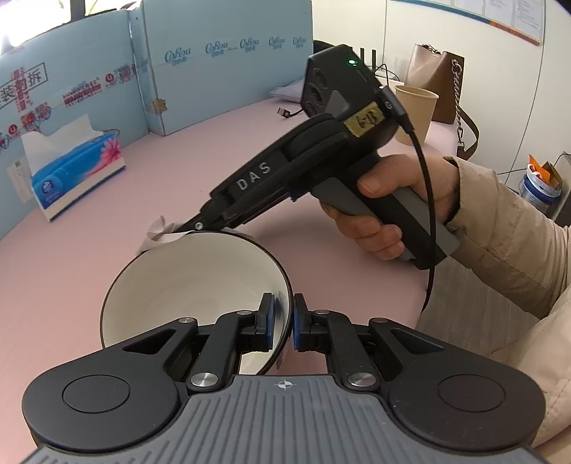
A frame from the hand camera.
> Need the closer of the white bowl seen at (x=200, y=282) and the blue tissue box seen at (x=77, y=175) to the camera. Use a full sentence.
Between the white bowl seen at (x=200, y=282) and the blue tissue box seen at (x=77, y=175), the one more in the foreground is the white bowl.
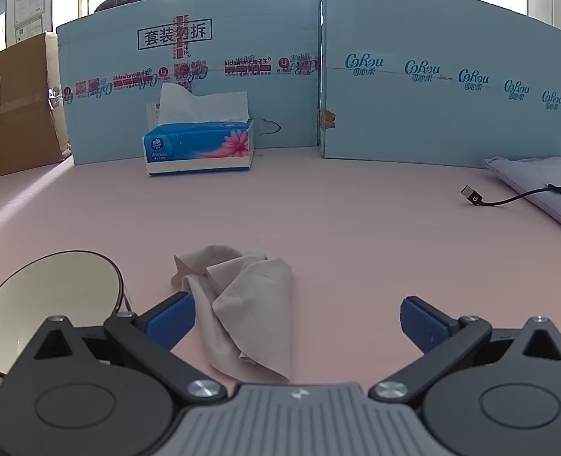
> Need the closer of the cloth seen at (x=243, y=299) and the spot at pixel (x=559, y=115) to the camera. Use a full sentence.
Between the cloth seen at (x=243, y=299) and the spot at pixel (x=559, y=115), the one more in the foreground is the cloth seen at (x=243, y=299).
